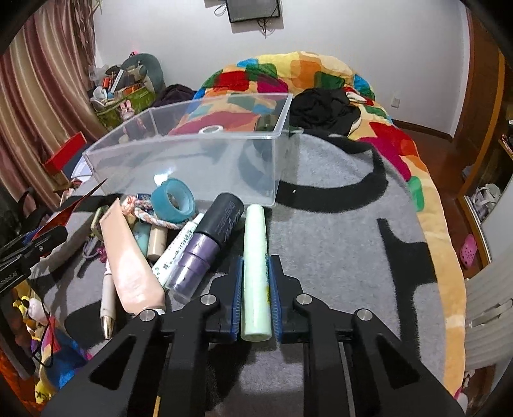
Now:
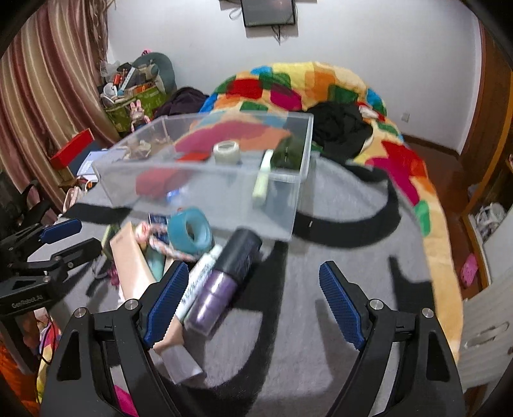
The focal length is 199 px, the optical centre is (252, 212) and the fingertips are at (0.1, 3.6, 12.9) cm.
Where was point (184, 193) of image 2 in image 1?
[171, 173]
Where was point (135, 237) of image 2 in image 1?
[122, 210]
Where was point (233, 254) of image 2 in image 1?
[214, 218]
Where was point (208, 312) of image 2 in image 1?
[190, 274]
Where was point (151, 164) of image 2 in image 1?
[136, 142]
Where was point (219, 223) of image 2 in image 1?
[204, 196]
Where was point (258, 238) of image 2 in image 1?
[240, 203]
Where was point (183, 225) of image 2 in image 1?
[166, 195]
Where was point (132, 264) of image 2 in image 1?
[118, 237]
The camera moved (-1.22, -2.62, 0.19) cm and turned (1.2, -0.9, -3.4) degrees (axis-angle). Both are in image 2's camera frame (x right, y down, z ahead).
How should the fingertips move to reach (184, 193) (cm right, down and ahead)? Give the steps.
Same point in image 1: (171, 173)
Lens distortion: too large to triangulate
Depth by eye ≈ 17.6 cm
Right of the camera ≈ -6.3 cm
Down from the camera ≈ -1.8 cm
From the fingertips = (right, down, depth) − fingertips = (-6.3, -1.8, 17.6) − (0.1, 3.6, 12.9) = (-6.4, -5.4, 4.7) cm
Between the fingers? no
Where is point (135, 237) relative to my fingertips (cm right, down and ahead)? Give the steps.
Same point in image 1: (122, 210)
Lens distortion: too large to triangulate
Depth by eye ≈ 14.8 cm
Right of the camera ≈ -10.0 cm
Down from the camera ≈ 2.1 cm
From the fingertips = (right, down, depth) − fingertips = (-10.0, 2.1, 14.8) − (0.1, 3.6, 12.9) = (-10.1, -1.5, 1.9) cm
Between the fingers? no
